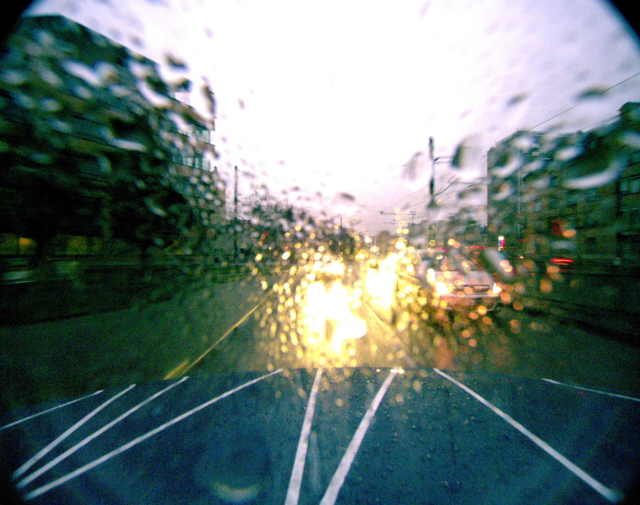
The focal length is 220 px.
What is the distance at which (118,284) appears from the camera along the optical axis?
1110 cm

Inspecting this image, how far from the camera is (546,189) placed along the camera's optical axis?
36285mm

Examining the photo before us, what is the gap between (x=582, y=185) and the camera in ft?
103

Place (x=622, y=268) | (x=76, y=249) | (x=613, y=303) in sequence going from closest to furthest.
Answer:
(x=613, y=303) < (x=76, y=249) < (x=622, y=268)

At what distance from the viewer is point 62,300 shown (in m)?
7.58

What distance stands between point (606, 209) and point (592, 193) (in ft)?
9.92

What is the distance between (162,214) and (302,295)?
1405 centimetres

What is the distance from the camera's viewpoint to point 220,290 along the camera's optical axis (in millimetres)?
9952

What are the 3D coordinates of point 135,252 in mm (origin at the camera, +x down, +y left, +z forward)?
(-211, 18841, 22761)

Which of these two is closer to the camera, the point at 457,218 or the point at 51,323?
the point at 51,323

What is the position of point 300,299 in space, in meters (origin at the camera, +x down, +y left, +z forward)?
(1.65, 0.75, 8.25)

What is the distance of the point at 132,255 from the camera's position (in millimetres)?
22667

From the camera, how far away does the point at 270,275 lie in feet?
55.7

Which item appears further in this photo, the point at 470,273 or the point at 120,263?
the point at 120,263

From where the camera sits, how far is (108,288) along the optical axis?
10.1 meters

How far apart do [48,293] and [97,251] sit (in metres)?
15.7

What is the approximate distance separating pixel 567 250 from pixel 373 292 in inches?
1651

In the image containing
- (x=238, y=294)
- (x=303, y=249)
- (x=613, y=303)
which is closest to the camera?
(x=613, y=303)

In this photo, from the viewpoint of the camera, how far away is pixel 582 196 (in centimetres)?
3135

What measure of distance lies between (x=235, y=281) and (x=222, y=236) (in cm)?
4162

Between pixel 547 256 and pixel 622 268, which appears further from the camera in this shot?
pixel 547 256

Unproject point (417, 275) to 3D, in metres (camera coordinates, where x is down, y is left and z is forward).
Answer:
(0.59, -2.70, 6.33)

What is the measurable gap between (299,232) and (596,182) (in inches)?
1822
